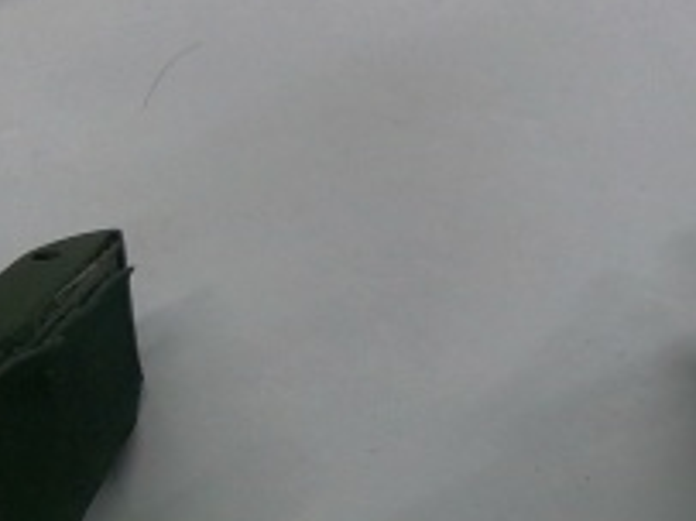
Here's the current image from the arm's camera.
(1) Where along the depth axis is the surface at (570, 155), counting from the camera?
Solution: 12.0cm
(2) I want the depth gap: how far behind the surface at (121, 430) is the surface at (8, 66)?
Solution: 3.4cm
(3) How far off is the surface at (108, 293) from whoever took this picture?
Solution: 8.5cm
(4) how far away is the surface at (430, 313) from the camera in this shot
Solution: 10.9cm
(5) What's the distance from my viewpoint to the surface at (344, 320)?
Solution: 10.9cm
